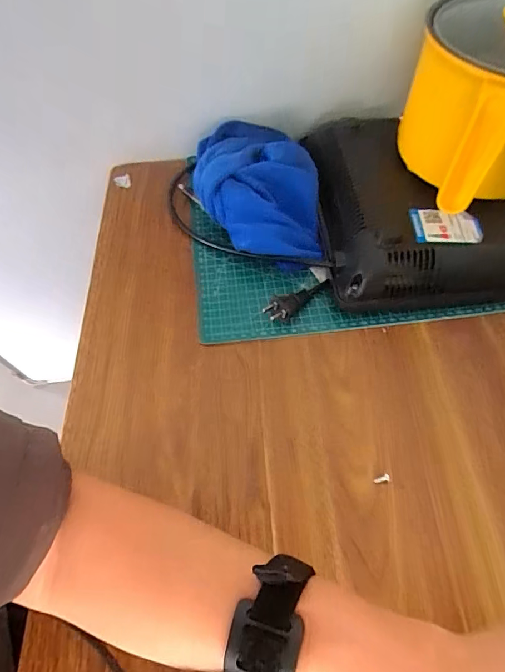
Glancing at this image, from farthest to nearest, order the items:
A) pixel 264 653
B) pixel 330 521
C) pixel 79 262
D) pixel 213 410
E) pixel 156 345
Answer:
pixel 79 262 → pixel 156 345 → pixel 213 410 → pixel 330 521 → pixel 264 653

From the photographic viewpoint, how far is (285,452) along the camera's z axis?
355mm

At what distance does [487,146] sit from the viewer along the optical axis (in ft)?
1.111

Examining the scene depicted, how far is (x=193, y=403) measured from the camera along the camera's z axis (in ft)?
1.230

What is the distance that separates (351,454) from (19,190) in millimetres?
630

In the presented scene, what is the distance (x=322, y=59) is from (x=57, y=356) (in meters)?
0.766

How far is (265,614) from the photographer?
0.709 feet

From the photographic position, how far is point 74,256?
734 mm

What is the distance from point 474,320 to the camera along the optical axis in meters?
0.427

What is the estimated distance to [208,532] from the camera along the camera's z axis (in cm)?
25.4

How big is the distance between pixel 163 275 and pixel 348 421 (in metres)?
0.253

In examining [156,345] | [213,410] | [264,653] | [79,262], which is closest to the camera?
[264,653]

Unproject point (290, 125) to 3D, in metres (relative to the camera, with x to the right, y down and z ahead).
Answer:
(0.050, -0.277, 0.558)

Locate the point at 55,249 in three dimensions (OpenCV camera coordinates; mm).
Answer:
(-342, -150, 738)

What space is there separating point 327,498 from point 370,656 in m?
0.138

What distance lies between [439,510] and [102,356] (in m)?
0.324

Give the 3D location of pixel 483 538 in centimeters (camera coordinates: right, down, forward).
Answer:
(17.2, 15.1, 31.6)

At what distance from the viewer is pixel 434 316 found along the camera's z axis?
42.5 centimetres

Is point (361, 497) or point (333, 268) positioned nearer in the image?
point (361, 497)

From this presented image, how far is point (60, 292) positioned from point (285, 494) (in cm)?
64.5

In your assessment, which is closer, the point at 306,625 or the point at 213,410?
the point at 306,625

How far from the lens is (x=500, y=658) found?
0.188 metres

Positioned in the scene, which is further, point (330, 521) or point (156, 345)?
point (156, 345)
